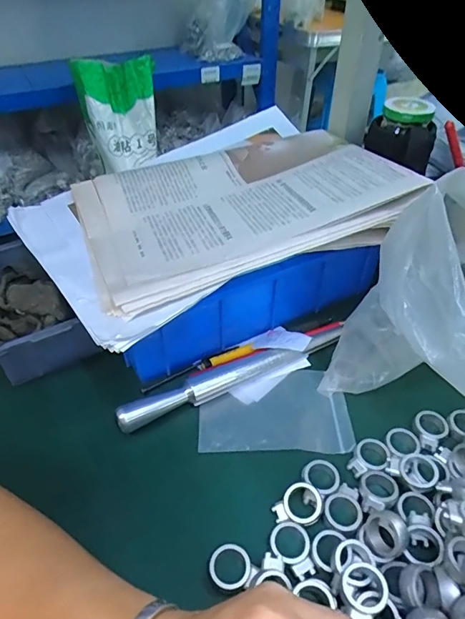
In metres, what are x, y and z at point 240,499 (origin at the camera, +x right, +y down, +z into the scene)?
(0.005, 0.134, 0.306)

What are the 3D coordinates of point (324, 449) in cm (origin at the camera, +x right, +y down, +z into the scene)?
(7.2, 10.9, 33.7)

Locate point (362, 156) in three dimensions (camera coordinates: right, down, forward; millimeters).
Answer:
(122, -145, 409)

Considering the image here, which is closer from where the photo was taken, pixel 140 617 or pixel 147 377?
pixel 140 617

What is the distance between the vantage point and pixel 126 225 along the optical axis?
15.21 inches

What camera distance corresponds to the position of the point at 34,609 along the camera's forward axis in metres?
0.206

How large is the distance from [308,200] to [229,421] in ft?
0.648

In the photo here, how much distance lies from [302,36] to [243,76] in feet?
0.869

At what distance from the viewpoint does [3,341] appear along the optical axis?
35.0cm

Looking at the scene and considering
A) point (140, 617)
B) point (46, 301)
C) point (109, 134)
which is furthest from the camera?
point (109, 134)

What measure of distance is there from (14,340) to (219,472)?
7.64 inches

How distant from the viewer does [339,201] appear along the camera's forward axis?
0.359 m

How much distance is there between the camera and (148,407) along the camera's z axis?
0.345 metres

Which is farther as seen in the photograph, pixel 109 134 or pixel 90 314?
pixel 109 134

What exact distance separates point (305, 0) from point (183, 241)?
1.530m

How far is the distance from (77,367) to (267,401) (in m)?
0.177

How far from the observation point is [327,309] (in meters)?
0.444

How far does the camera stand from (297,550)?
279 mm

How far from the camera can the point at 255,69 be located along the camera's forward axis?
163.5 cm

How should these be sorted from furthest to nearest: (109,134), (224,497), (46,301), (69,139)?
(69,139) > (109,134) > (46,301) > (224,497)

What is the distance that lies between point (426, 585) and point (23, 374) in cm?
33.8

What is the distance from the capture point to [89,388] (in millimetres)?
386

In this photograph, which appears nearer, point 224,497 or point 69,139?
point 224,497
